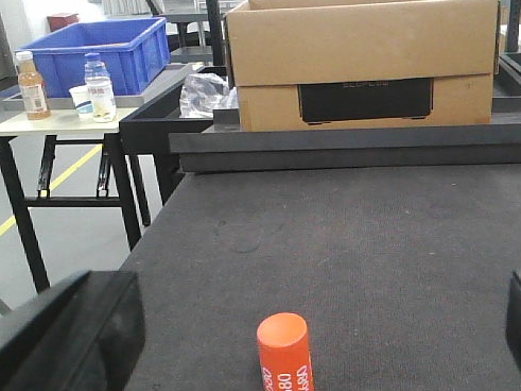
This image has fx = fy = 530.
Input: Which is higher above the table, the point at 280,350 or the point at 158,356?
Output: It's the point at 280,350.
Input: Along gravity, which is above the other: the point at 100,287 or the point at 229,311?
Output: The point at 100,287 is higher.
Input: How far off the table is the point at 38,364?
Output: It's 337 mm up.
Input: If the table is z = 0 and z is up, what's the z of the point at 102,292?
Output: Its height is 336 mm.
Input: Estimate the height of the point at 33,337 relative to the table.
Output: It's 338 mm up.
